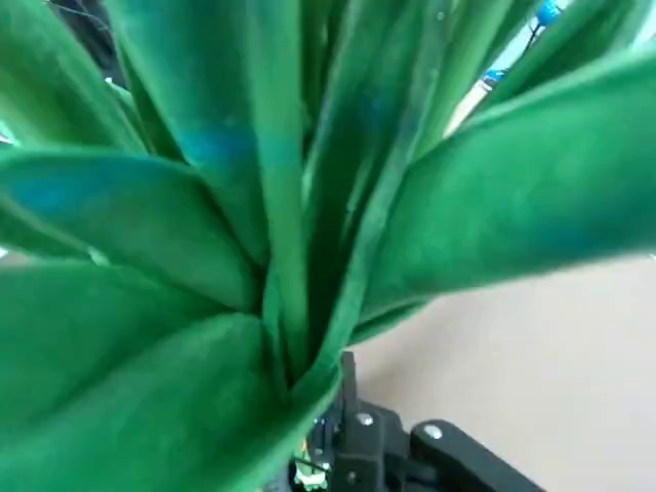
Estimate depth: the spot at [532, 295].
(A) 93.8cm
(B) 50.7cm
Answer: (B) 50.7cm
Depth to the spot at [618, 322], please.
(A) 27.6cm
(B) 50.0cm
(C) 15.2cm
Answer: (B) 50.0cm
Checking: how far is the spot at [632, 319] from the spot at [374, 395]?
(A) 54.8cm
(B) 34.7cm
Answer: (B) 34.7cm
How far off is the spot at [374, 395] from whoever took this picture?
(A) 24.8cm
(B) 161.3cm
(C) 86.4cm
(D) 46.3cm
Answer: (D) 46.3cm
how far apart the spot at [595, 448] and the spot at [618, 322]
(A) 15.7cm
(B) 9.1cm
Answer: (A) 15.7cm
If you measured straight from the spot at [578, 425] to the spot at [475, 394] with a ruler, what would you get?
(A) 12.5cm
(B) 7.4cm
Answer: (A) 12.5cm
Estimate how far from the lens the spot at [475, 394] is.
(A) 100.5cm
(B) 46.8cm
Answer: (B) 46.8cm
